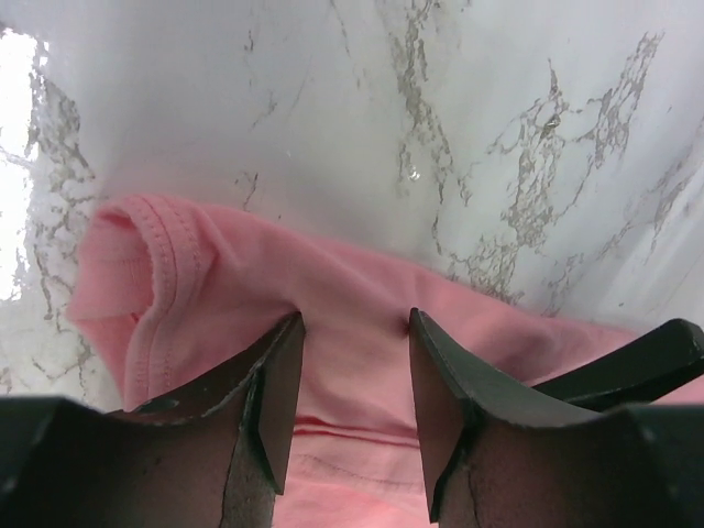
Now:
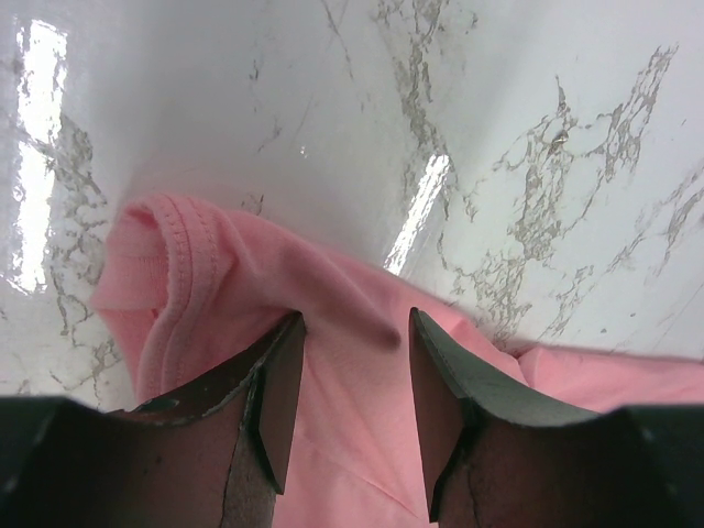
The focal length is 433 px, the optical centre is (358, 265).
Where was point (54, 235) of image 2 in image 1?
[38, 211]
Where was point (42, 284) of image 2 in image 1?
[24, 264]
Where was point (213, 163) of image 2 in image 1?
[207, 137]
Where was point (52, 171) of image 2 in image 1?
[36, 142]
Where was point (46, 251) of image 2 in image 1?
[29, 228]
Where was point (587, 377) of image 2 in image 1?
hidden
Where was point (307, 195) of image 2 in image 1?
[302, 174]
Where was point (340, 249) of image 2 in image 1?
[335, 231]
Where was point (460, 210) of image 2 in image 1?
[454, 193]
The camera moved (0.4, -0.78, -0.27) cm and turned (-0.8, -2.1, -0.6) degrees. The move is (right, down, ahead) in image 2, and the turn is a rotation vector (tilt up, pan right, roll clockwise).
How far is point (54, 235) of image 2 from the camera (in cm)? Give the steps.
In image 1: (38, 211)
Lens distortion: small
Without the rotation = (38, 211) rotated by (0.8, 2.1, 0.6) degrees = (62, 203)
Disparity in y = 203 - 235 = -32 px
Pixels from centre = 203 - 265 = -62 px
Depth = (focal length × move down - pixels from centre × move ahead) / disparity = (433 × (-0.78) - (-62) × (-0.27)) / (-32) = (-337.74 - 16.74) / (-32) = -354.48 / (-32) = 11.1 cm
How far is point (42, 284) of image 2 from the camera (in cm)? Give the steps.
In image 1: (24, 264)
Lens distortion: small
Without the rotation = (24, 264) rotated by (0.8, 2.1, 0.6) degrees = (49, 255)
Disparity in y = 255 - 284 = -29 px
Pixels from centre = 255 - 265 = -10 px
Depth = (focal length × move down - pixels from centre × move ahead) / disparity = (433 × (-0.78) - (-10) × (-0.27)) / (-29) = (-337.74 - 2.7) / (-29) = -340.44 / (-29) = 11.7 cm
